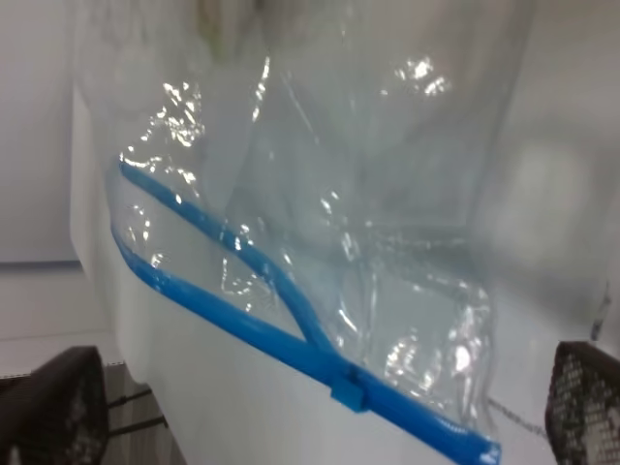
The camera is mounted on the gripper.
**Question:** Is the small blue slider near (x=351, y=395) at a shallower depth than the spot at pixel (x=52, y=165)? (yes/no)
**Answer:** Yes.

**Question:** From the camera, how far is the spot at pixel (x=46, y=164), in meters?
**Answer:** 0.792 m or so.

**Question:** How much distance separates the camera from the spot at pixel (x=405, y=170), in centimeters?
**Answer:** The depth is 19.4 cm.

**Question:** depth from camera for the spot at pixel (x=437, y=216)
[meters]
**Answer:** Depth: 0.181 m.

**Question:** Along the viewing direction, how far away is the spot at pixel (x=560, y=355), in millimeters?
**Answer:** Approximately 122 mm.

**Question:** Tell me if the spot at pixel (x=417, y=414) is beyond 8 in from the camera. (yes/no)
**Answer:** No.

